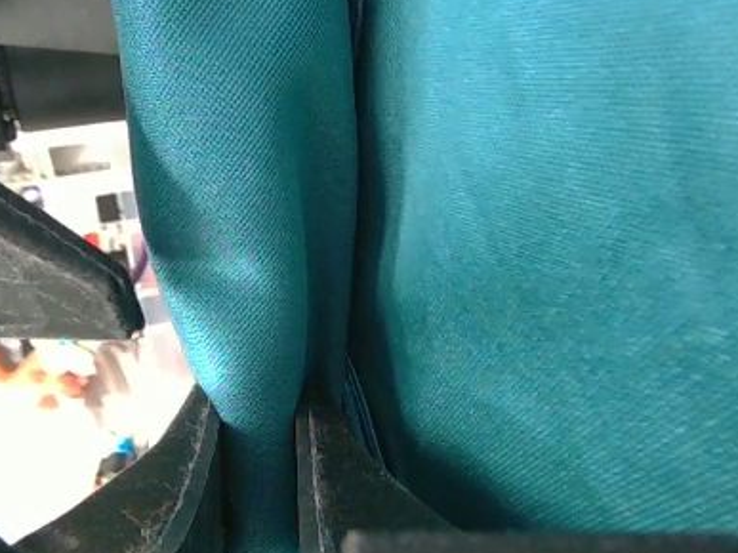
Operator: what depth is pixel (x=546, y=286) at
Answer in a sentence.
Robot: Pixel (x=546, y=286) is at a depth of 8.0 cm.
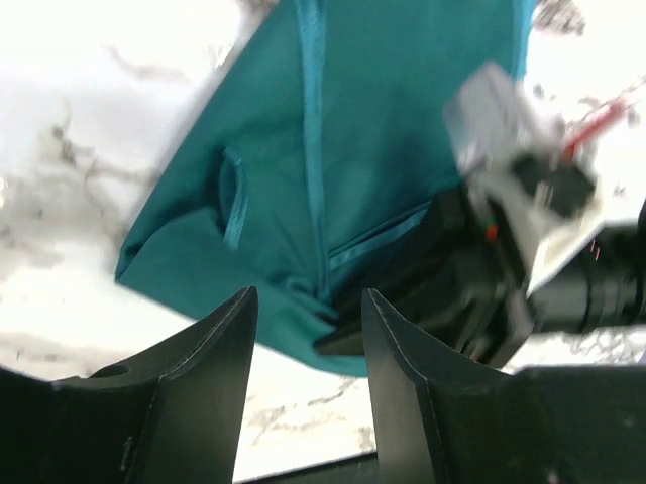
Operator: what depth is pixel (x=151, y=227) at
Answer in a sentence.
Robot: Pixel (x=151, y=227) is at a depth of 17.9 cm.
